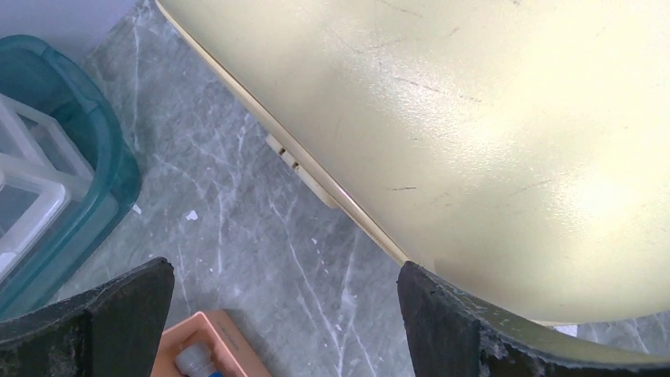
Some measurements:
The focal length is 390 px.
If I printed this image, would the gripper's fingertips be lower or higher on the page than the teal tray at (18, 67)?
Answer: Lower.
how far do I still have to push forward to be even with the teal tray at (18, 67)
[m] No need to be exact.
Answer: Roughly 0.31 metres.
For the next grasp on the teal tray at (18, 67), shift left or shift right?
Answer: Left.
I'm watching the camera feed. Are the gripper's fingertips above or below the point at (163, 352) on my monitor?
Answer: Above.
